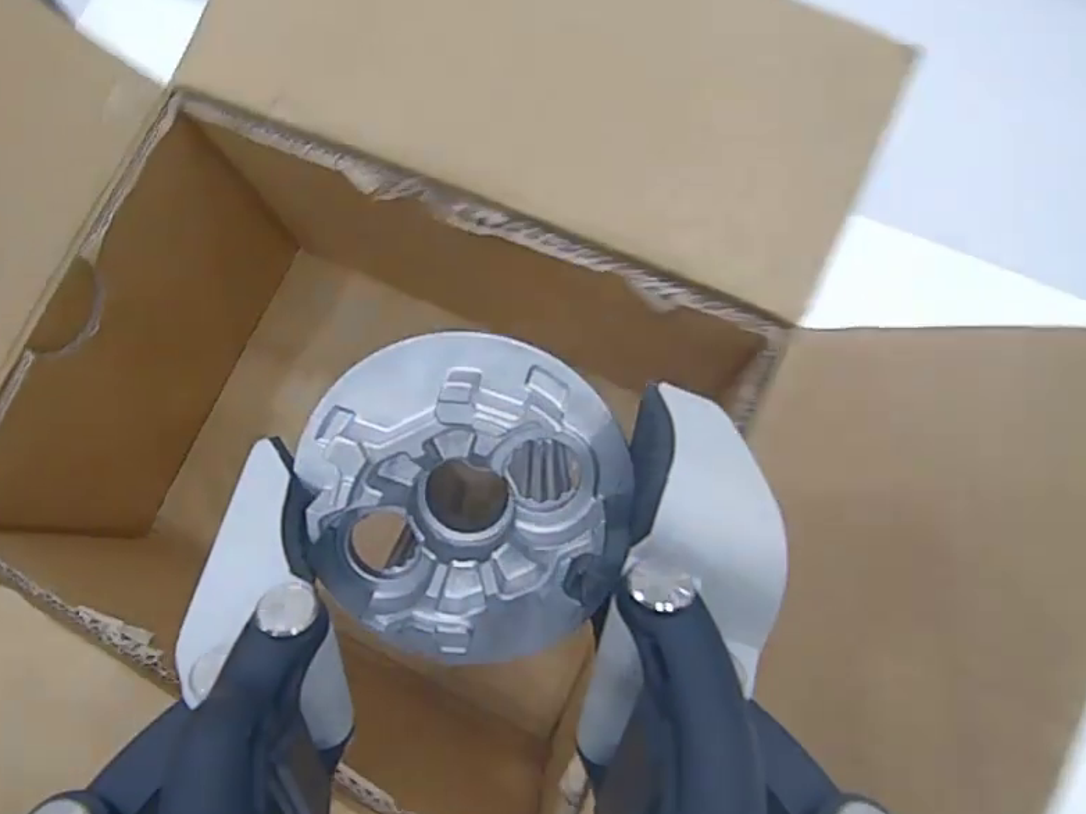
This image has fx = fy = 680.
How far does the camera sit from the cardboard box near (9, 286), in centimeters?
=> Roughly 29.4 cm from the viewpoint.
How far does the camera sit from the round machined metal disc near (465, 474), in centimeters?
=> Roughly 11.2 cm from the viewpoint.
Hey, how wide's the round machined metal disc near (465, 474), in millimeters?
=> 53 mm wide.
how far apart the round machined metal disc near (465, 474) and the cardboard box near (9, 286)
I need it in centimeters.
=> I get 28.7 cm.
